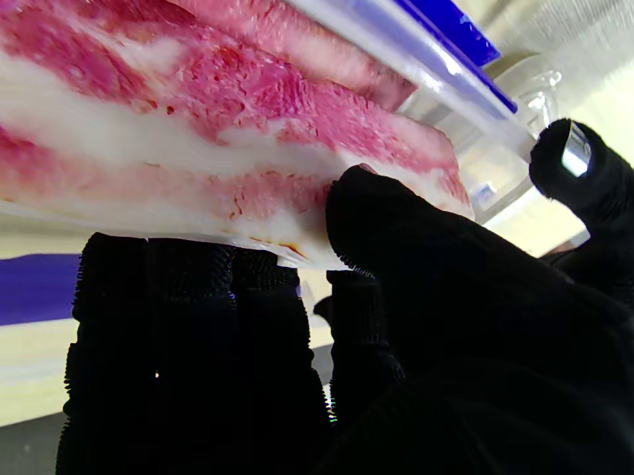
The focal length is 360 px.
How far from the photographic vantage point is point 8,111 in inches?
2.71

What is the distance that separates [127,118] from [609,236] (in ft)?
0.53

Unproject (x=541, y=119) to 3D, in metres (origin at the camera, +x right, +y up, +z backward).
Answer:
(0.149, 0.078, -0.245)

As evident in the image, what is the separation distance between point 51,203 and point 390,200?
0.242ft

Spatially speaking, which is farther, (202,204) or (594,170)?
(594,170)

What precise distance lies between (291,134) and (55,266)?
0.376 ft

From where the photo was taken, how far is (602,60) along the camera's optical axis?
0.22m

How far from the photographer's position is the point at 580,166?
117mm

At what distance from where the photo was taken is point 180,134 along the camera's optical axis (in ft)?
0.28

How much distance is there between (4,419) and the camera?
31.5 cm

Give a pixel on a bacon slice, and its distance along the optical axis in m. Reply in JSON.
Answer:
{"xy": [173, 125], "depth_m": 0.085}

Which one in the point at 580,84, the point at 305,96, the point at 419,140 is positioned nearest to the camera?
the point at 305,96

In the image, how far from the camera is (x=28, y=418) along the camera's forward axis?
33.4 cm

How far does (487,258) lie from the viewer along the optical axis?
0.06 metres

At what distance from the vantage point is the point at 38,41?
0.07 meters

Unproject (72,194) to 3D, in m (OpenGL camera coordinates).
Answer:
(-0.053, 0.009, -0.076)

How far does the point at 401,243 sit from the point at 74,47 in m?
0.08
